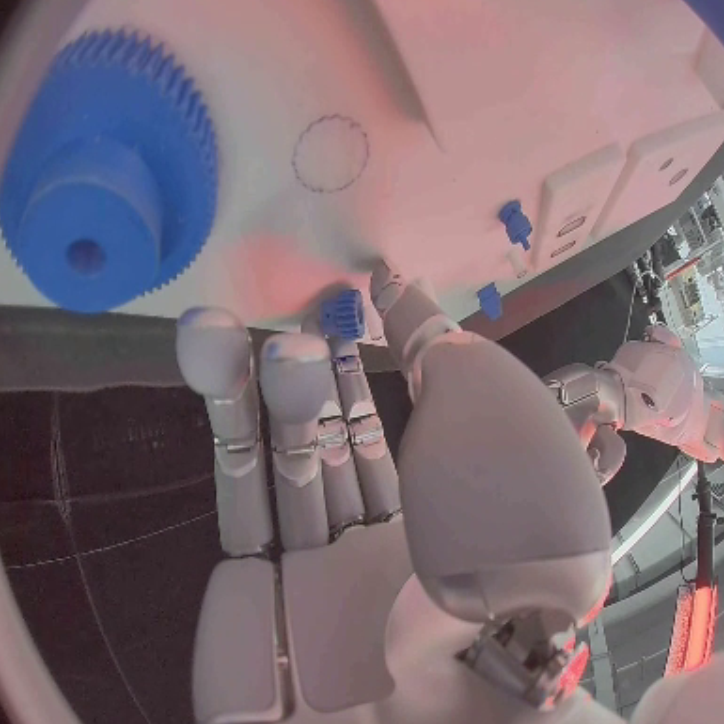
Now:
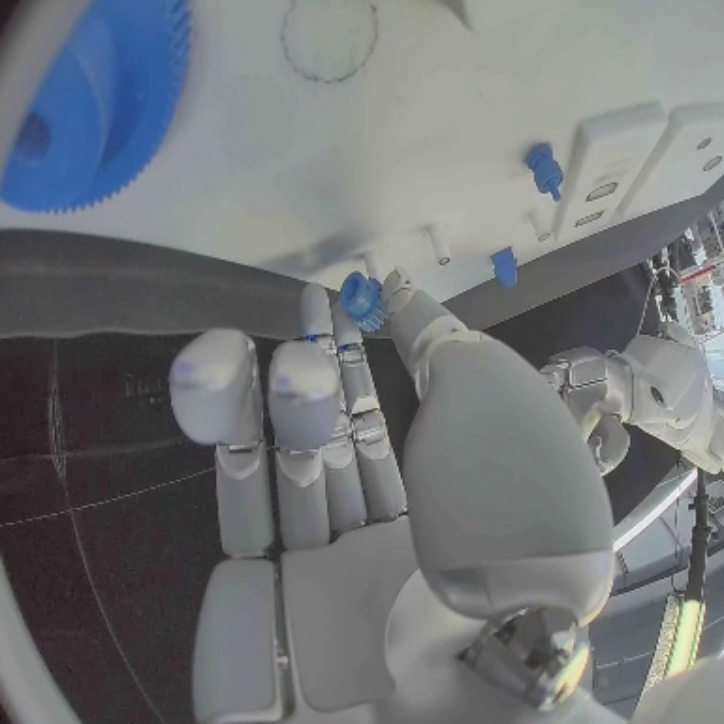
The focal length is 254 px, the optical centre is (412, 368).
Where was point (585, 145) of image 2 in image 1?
[550, 196]
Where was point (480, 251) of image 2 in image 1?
[465, 290]
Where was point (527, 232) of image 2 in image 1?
[507, 270]
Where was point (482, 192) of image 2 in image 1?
[462, 247]
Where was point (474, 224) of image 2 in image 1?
[458, 271]
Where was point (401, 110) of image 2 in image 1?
[390, 201]
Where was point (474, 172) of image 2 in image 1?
[454, 233]
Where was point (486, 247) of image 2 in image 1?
[470, 286]
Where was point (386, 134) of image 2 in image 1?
[379, 220]
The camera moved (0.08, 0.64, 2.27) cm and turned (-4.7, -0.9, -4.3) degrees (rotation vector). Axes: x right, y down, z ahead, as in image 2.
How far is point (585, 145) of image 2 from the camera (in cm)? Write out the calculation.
Match in image 1: (550, 196)
Lens distortion: too large to triangulate
Estimated depth ~ 8.9 cm
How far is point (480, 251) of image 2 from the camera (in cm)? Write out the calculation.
Match in image 1: (465, 290)
Lens distortion: too large to triangulate
Estimated depth ~ 20.0 cm
